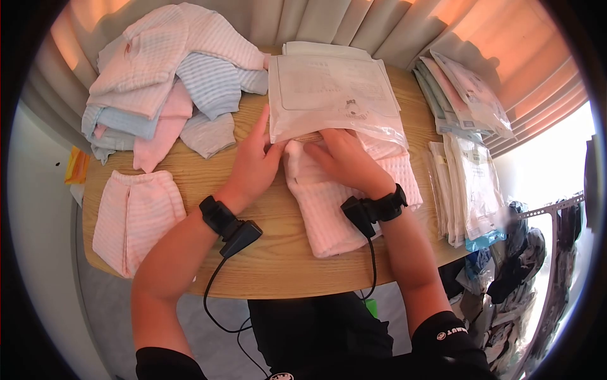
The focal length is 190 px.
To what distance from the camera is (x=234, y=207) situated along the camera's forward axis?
0.837 ft

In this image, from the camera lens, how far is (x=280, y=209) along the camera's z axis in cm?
32.3

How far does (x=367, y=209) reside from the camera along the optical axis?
289 millimetres

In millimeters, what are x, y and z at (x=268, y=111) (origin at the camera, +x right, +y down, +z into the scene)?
(-61, -115, 292)

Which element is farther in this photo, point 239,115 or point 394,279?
point 239,115

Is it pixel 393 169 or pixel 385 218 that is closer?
pixel 385 218

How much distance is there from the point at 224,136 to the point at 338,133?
8.02 inches

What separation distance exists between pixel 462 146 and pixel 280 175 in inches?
19.04

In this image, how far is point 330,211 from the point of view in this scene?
314 millimetres

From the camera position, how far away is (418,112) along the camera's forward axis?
46.0 centimetres

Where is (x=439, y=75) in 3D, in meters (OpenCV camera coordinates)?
(0.385, -0.310, 0.394)

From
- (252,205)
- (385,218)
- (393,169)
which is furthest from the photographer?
(393,169)

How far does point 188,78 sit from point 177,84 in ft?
0.125

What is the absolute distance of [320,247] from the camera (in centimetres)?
29.3

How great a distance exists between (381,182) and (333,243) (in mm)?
122

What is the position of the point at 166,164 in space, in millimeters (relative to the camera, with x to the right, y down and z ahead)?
(-266, -35, 297)

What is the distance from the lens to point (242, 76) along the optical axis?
0.338 m

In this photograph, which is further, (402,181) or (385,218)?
(402,181)

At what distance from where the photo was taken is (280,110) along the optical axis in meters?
0.305

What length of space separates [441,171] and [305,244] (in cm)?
36.3

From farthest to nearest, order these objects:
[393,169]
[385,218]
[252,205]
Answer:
[393,169] → [252,205] → [385,218]

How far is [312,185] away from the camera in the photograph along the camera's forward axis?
1.015 ft

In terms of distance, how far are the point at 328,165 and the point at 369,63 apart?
31.1 cm
